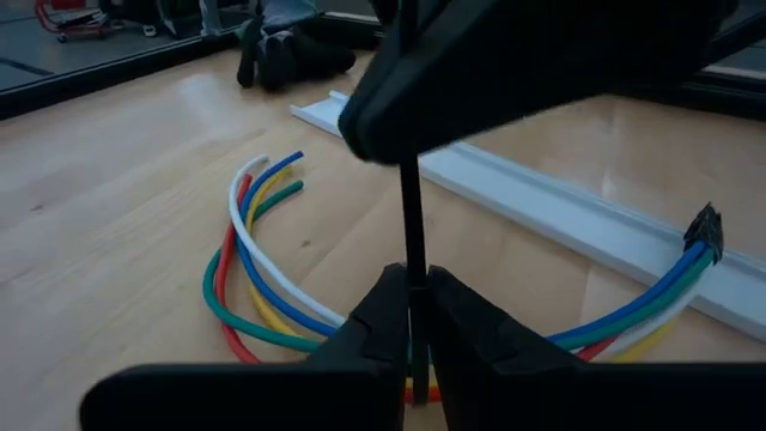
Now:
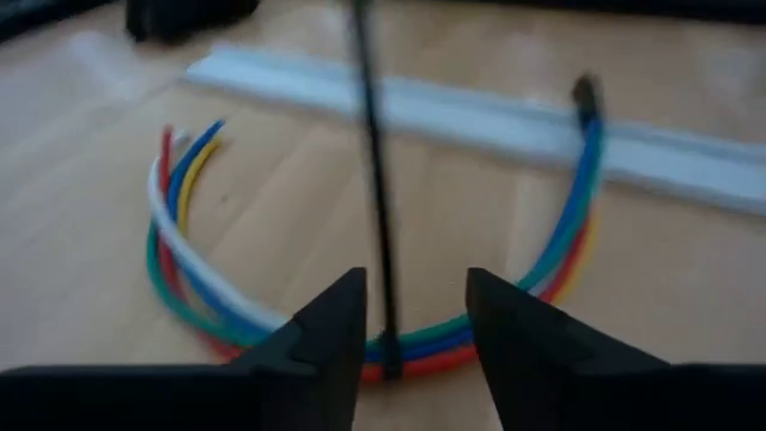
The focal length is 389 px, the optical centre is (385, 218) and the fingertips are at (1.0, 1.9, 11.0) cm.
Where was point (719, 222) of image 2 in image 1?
out of view
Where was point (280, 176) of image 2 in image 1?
[361, 226]
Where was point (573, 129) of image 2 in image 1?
[674, 247]
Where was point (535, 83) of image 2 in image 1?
[611, 176]
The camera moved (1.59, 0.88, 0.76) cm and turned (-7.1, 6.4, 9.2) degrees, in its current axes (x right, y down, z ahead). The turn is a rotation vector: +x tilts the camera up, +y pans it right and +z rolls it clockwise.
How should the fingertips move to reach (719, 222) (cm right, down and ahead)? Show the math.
Match in image 1: out of view, so can't triangulate
Estimated depth ≈ 18.2 cm
Right of the camera ≈ 15.9 cm
Down from the camera ≈ 0.1 cm
From the fingertips = (right, down, depth) - fingertips = (15.9, 0.1, 18.2) - (1.0, 1.9, 11.0) = (14.9, -1.8, 7.2) cm
If I closed now, would that point be between the fingertips? no
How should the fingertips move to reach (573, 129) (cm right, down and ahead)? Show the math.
Match in image 1: (674, 247)
Lens distortion: too large to triangulate
Estimated depth ≈ 23.5 cm
Right of the camera = (x - centre x) · depth / focal length = (573 - 385) · 23.5 / 389 = 11.4 cm
Down from the camera = (y - centre y) · depth / focal length = (129 - 218) · 23.5 / 389 = -5.4 cm
From the fingertips = (right, down, depth) - fingertips = (11.4, -5.4, 23.5) - (1.0, 1.9, 11.0) = (10.4, -7.3, 12.5) cm
If I closed now, would that point be between the fingertips? no
